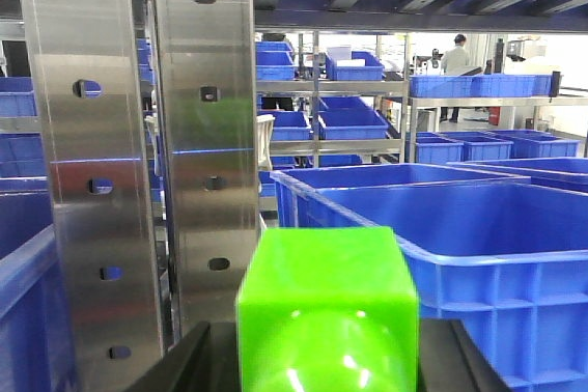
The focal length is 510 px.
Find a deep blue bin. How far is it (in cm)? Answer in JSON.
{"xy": [540, 294], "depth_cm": 29.1}
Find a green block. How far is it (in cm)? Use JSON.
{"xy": [327, 282], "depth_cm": 9.0}
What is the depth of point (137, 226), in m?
0.262
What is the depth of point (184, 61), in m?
0.250
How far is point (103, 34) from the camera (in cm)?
23.9
